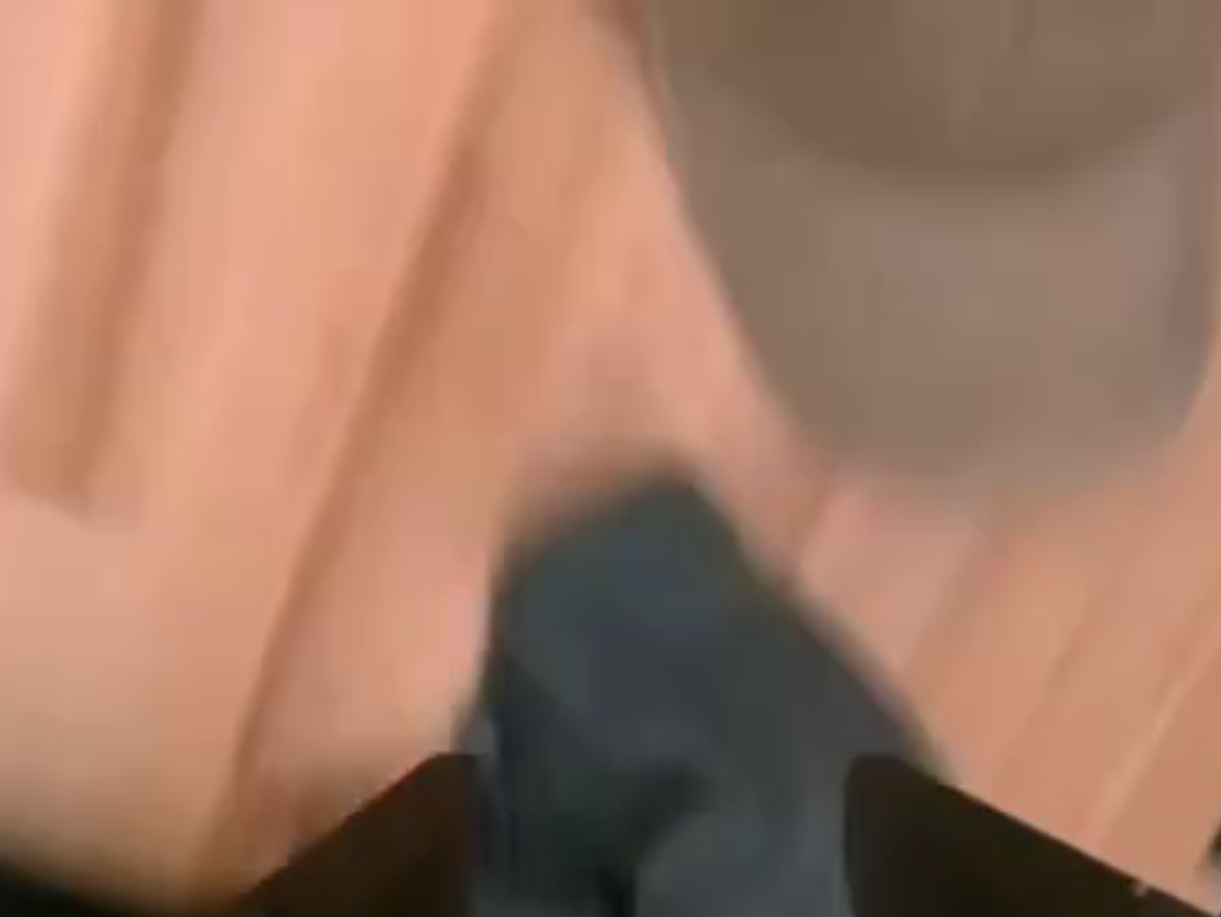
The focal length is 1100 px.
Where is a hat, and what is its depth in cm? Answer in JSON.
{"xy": [945, 153], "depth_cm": 30.4}
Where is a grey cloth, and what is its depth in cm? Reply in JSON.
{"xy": [674, 725], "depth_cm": 33.4}
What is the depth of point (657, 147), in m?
0.299
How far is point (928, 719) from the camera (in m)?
0.357
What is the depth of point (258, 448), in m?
0.316
